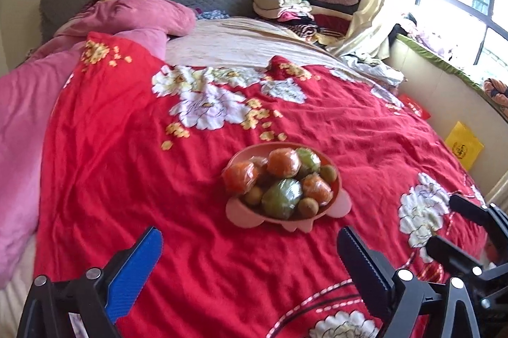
### Planning a pinch grasp: is the plastic-wrapped orange at [284, 163] narrower than the 9 centimetres finger gap?
A) No B) Yes
B) Yes

### distance from camera to the red flowered bedspread at [237, 312]?
A) 9.4 centimetres B) 17.6 centimetres
B) 17.6 centimetres

### Depth of the plastic-wrapped orange at [284, 163] from the viewer?
A) 12.9 centimetres B) 102.6 centimetres C) 25.7 centimetres D) 51.4 centimetres
C) 25.7 centimetres

